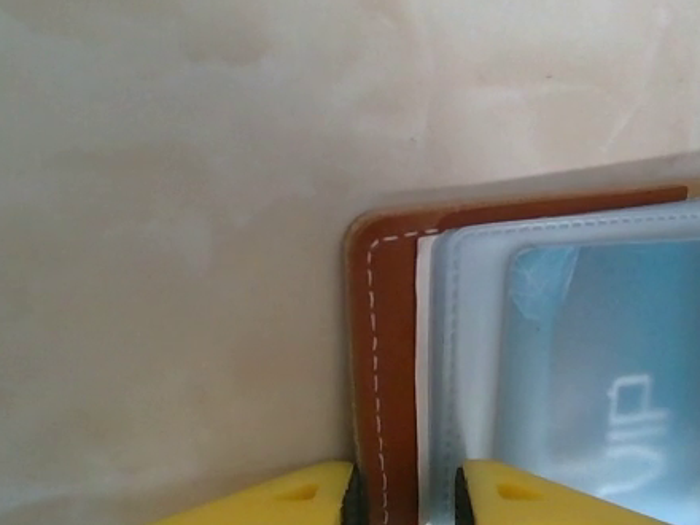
the teal credit card seen at 645,350 fingertip range:
42 mm
